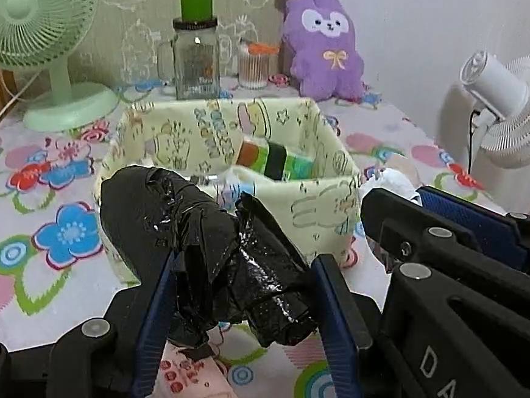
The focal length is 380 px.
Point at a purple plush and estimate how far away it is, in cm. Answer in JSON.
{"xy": [324, 46], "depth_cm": 61.5}
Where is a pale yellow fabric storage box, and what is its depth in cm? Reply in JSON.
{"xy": [318, 205], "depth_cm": 26.5}
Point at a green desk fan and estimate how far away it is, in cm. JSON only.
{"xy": [28, 10], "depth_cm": 40.1}
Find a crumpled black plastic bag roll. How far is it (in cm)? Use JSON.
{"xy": [205, 250], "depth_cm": 10.2}
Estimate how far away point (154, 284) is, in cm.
8.7
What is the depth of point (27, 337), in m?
0.241
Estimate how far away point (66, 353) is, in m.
0.063
